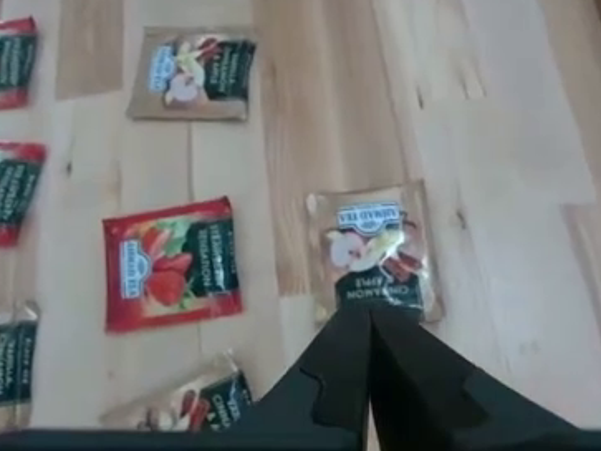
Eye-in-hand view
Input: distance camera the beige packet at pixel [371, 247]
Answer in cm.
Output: Estimated at 28.3 cm.
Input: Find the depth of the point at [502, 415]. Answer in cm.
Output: Roughly 6.1 cm.
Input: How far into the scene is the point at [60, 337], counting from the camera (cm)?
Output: Roughly 29.5 cm from the viewpoint.
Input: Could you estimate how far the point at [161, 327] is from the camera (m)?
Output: The point at [161, 327] sits about 0.289 m away.
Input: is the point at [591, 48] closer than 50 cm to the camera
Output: yes
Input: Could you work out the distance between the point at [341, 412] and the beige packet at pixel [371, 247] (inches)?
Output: I get 8.8 in.
